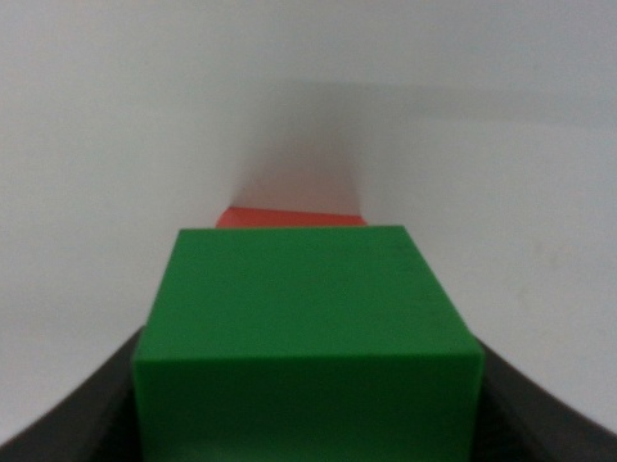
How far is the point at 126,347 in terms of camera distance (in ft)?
0.355

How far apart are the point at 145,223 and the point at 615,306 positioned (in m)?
0.180

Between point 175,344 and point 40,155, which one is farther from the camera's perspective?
point 40,155

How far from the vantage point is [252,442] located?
8.5 cm

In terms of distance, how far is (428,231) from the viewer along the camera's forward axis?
0.717 ft

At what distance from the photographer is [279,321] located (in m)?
0.092

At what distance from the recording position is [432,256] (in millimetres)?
220

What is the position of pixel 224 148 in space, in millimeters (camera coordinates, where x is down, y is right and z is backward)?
(-30, -30, -207)

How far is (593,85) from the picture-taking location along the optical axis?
0.705 feet

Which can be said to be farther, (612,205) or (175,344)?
(612,205)

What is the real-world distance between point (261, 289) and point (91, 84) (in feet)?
0.437

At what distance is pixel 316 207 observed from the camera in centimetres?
21.3

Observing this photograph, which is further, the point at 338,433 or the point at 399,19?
the point at 399,19

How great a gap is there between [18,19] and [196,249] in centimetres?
13.0

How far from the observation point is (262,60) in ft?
0.667

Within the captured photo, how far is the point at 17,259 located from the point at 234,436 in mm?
158

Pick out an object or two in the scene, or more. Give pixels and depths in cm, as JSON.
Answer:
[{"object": "red cube", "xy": [292, 217], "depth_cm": 20.9}, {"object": "green cube", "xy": [306, 340], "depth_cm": 8.7}]

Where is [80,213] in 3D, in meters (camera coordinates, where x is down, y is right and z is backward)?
(-0.006, -0.083, -0.207)
